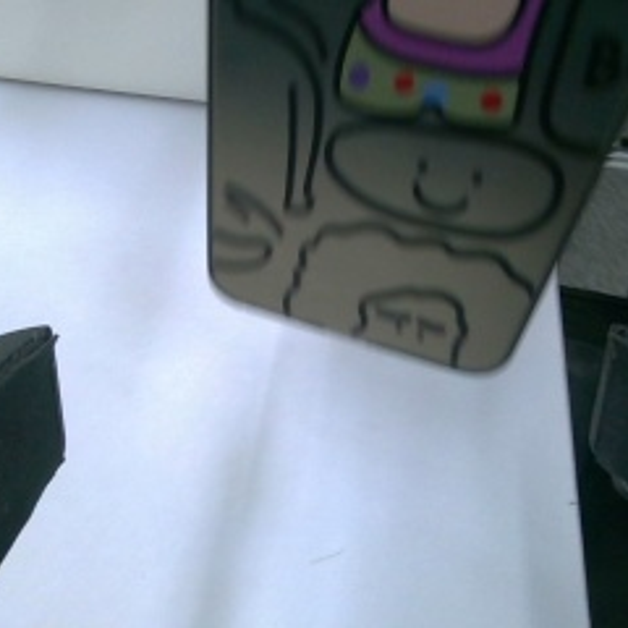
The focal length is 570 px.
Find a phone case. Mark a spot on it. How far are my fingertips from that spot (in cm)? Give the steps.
Where the fingertips would meet: at (318, 346), depth ≈ 11.2 cm
Phone case: at (419, 116), depth ≈ 10.9 cm
Forward = object depth − fingertip depth = 10.9 − 11.2 = -0.3 cm
Right of the fingertips ≈ 1.9 cm
Down from the fingertips ≈ -4.5 cm
Distance = √(forward² + right² + down²) = √((-0.3)² + 1.9² + (-4.5)²) = 4.9 cm
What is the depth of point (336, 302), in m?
0.141
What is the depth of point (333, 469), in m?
0.190
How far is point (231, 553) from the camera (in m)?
0.175
